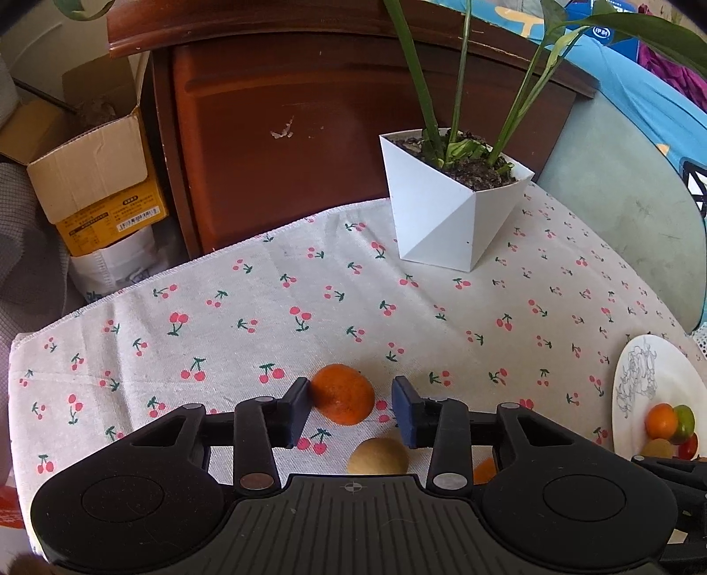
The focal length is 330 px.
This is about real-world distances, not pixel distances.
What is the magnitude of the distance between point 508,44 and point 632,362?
269 mm

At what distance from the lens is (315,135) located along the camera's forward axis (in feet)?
0.654

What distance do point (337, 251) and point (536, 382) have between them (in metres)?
0.169

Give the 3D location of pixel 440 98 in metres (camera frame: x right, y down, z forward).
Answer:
(0.068, -0.164, 0.219)

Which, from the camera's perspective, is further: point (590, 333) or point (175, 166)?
point (590, 333)

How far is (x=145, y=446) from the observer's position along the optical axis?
0.212 feet

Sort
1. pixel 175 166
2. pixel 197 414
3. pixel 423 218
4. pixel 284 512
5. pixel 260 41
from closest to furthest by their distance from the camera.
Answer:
pixel 284 512
pixel 197 414
pixel 260 41
pixel 175 166
pixel 423 218

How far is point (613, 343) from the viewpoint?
222 millimetres

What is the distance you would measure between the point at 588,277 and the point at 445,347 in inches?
7.79

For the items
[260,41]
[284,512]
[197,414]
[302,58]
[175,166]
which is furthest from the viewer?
[175,166]

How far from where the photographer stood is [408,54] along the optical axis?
0.144m

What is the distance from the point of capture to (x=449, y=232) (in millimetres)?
207

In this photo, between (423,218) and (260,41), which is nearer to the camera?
(260,41)

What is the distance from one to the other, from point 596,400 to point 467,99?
26.0 cm

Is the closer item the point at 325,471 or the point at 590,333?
the point at 325,471

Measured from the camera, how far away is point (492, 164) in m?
0.198

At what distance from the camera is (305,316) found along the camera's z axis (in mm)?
201

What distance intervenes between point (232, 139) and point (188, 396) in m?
0.150

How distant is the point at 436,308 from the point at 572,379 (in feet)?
0.378

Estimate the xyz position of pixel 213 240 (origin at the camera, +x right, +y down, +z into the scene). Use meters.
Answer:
(-0.103, -0.048, 0.222)

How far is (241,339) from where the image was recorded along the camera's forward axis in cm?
18.3

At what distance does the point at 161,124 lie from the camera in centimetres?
14.6

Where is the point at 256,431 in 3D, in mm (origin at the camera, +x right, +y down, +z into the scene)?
(-26, 33, 81)
